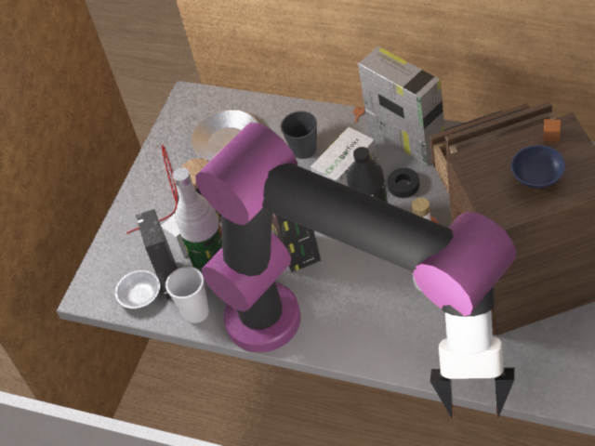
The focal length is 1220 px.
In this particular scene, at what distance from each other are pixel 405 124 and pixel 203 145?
450 millimetres

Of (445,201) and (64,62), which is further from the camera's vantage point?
(64,62)

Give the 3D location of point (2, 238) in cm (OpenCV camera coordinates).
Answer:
(-60.2, 3.1, 248.2)

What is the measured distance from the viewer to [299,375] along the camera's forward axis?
3116 millimetres

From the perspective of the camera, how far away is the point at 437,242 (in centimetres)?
182.1

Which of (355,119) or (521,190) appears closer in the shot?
(521,190)

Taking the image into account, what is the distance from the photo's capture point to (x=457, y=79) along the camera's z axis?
2.591 meters

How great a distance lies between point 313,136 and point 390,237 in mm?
698

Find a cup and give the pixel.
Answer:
(300, 133)

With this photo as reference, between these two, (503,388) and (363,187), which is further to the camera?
(363,187)

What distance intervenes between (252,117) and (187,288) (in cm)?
46.1

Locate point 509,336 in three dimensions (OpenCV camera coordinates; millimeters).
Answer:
(382, 206, 2198)

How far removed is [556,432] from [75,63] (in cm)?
141.7

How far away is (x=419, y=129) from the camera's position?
239.4 cm

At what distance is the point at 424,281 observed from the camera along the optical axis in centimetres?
185.0

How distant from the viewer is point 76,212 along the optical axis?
9.050ft

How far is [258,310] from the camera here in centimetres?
219.9

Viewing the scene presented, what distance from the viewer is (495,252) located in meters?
1.820
